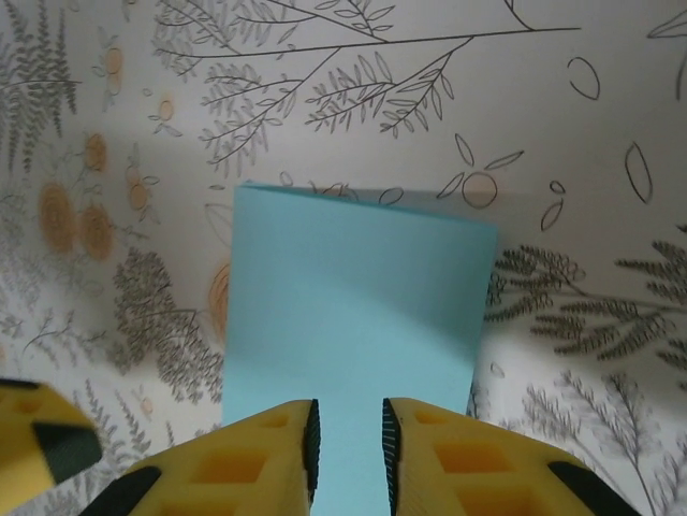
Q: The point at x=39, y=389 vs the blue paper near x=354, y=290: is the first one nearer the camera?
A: no
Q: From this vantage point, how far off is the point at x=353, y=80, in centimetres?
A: 12.5 centimetres
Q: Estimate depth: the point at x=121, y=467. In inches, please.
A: 9.0 inches
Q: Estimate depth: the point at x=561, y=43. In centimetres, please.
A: 9.6 centimetres
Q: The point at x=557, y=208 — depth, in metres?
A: 0.101 metres
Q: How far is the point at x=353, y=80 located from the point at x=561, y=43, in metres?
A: 0.056 metres
